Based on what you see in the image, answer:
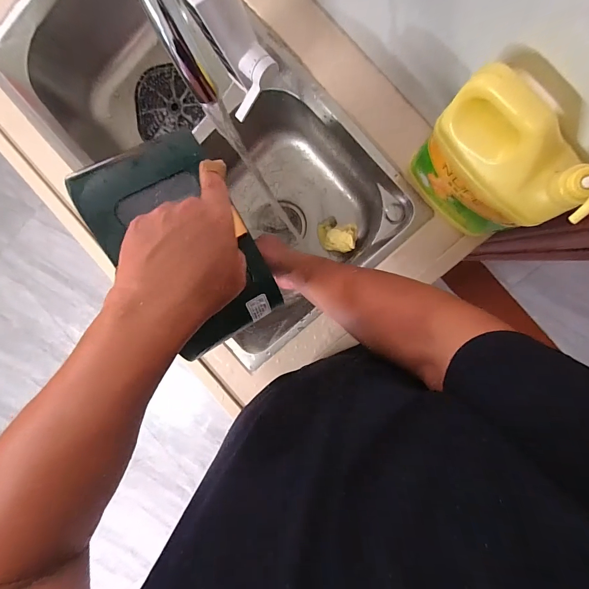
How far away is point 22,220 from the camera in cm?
160.4

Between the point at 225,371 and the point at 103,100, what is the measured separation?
26.89 inches

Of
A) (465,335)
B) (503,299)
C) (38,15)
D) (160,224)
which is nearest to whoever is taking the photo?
(160,224)

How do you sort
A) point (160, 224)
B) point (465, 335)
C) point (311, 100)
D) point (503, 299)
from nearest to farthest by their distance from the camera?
point (160, 224)
point (465, 335)
point (311, 100)
point (503, 299)

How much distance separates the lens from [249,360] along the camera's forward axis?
1.879ft

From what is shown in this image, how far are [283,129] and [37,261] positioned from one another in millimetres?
1590

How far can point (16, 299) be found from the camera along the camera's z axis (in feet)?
5.544

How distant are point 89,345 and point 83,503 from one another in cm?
12.3

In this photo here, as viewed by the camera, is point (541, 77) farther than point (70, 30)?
No

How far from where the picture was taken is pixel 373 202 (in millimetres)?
653

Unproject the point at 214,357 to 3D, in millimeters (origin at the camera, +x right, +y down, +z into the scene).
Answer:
(-141, 112, 580)

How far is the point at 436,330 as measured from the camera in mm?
289

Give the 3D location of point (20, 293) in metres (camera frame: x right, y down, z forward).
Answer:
(-1.395, -0.006, 1.659)

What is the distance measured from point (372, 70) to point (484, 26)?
0.615 feet

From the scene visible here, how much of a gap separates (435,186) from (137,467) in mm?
1801

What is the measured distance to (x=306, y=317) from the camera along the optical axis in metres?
0.551

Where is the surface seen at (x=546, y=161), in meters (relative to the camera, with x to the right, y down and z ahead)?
(0.214, -0.113, 0.277)

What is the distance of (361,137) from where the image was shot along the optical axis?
0.517m

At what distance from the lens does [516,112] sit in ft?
0.848

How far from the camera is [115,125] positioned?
79.5 cm

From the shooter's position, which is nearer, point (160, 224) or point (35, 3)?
point (160, 224)

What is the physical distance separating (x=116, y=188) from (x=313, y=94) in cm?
35.3

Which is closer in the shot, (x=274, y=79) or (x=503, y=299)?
(x=274, y=79)
